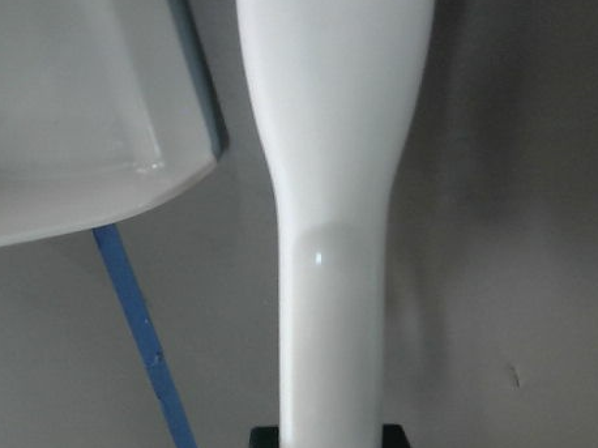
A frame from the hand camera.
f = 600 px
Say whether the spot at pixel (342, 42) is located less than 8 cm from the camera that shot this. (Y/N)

N.

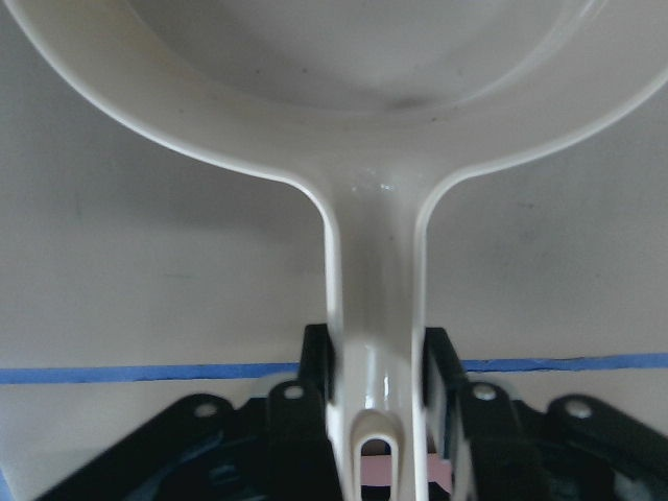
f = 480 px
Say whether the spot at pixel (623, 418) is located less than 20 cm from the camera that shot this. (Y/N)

Y.

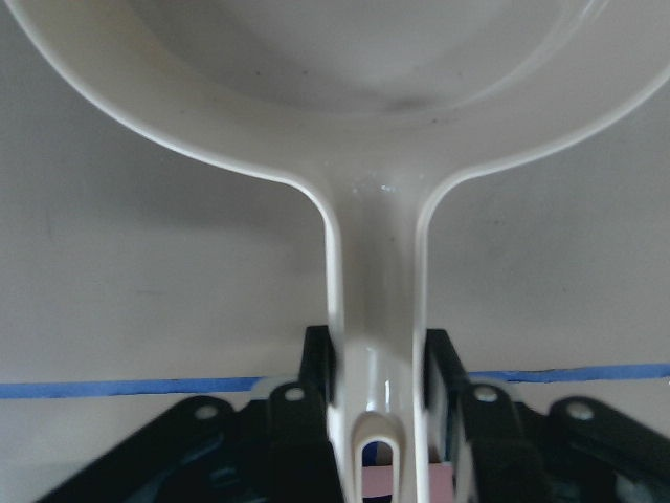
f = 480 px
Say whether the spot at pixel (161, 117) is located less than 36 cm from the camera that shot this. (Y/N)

Y.

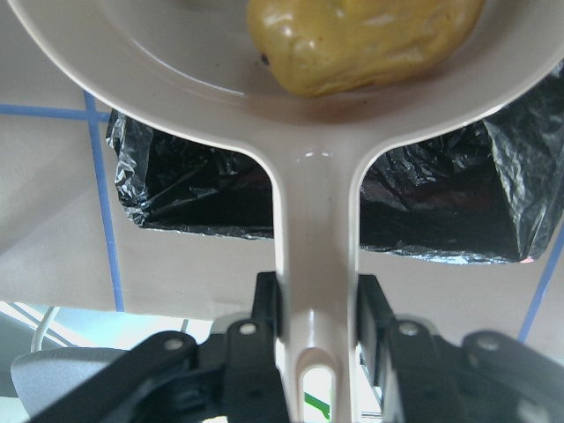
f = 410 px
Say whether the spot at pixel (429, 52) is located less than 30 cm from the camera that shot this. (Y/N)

Y.

